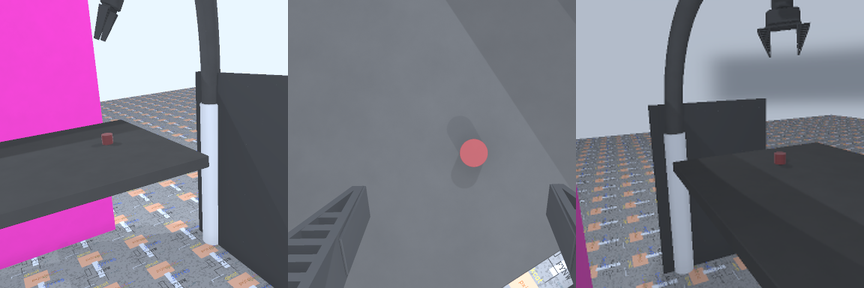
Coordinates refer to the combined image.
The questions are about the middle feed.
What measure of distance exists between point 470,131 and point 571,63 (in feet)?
0.472

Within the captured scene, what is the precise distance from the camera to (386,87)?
0.407 m

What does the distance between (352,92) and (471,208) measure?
20.1 cm

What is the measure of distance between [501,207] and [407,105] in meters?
0.166

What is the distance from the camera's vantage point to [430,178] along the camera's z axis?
40.0 centimetres

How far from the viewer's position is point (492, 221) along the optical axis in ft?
1.281

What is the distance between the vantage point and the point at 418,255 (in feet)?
1.315

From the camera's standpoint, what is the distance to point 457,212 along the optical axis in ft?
1.298

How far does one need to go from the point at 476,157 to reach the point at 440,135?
0.056 metres

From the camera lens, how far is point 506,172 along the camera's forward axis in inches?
15.32

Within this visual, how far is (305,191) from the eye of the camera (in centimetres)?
41.8

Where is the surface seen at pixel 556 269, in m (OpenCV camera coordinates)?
(0.378, 0.382, 0.978)

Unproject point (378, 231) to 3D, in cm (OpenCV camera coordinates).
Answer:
(-6.3, 10.5, 40.7)

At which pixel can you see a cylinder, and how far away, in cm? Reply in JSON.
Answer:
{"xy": [473, 152], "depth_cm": 36.7}

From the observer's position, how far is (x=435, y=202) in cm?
39.9
